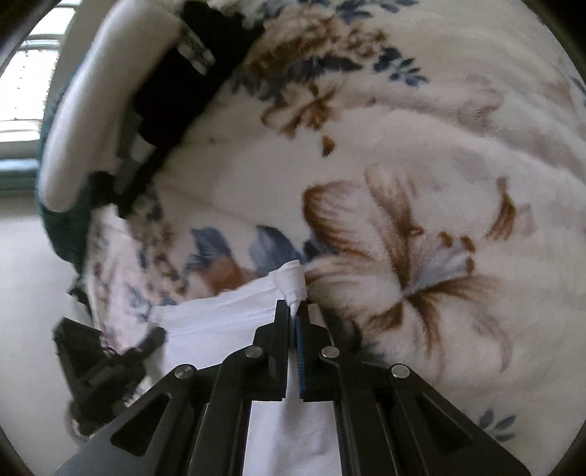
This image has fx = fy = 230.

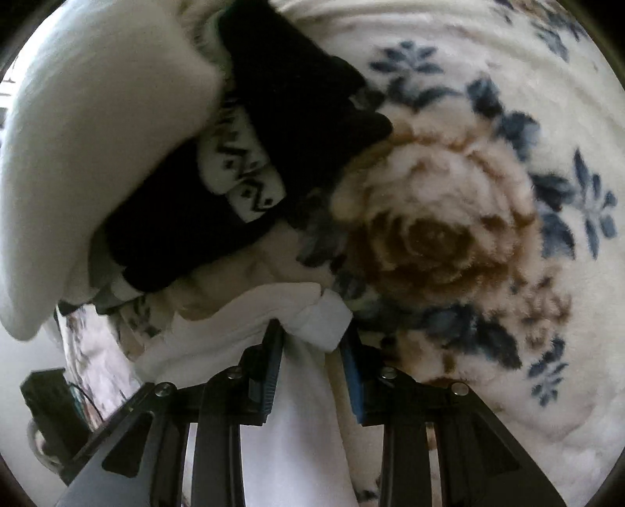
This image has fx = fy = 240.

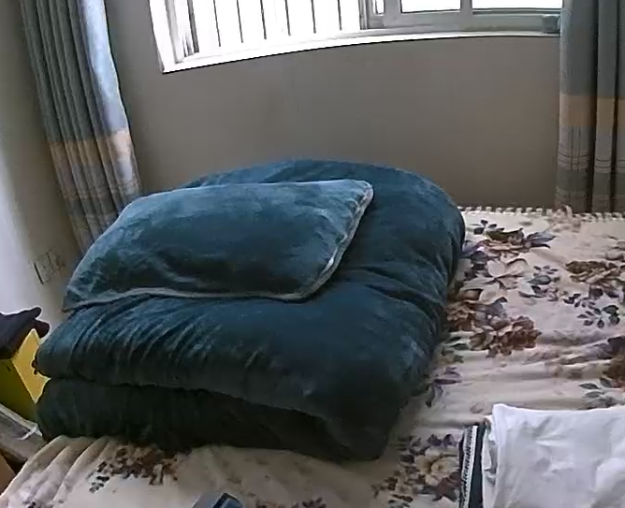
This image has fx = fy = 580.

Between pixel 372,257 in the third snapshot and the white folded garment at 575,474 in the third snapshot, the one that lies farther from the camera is pixel 372,257 in the third snapshot.
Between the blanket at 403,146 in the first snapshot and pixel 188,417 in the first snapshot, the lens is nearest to pixel 188,417 in the first snapshot.
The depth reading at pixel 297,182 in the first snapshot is 5.8 inches.
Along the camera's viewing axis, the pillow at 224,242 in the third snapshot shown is 45.7 inches out.
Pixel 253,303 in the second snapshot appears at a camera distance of 4.5 inches.
